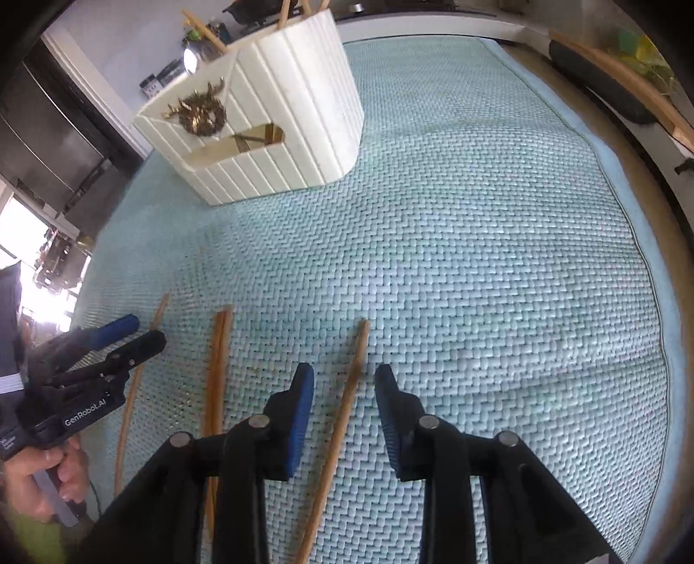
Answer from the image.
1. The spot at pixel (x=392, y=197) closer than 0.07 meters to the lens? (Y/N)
N
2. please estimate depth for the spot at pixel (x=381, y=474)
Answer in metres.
0.111 meters
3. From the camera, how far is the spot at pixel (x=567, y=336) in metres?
0.107 meters
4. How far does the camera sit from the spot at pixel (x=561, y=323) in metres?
0.111 meters
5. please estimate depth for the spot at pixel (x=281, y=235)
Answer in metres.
0.186 meters
